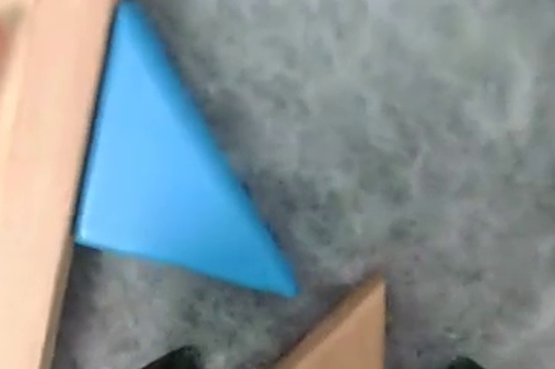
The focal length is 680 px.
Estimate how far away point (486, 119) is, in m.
0.10
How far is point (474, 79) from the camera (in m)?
0.10
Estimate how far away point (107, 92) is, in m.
0.10
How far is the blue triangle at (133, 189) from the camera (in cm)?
10.1
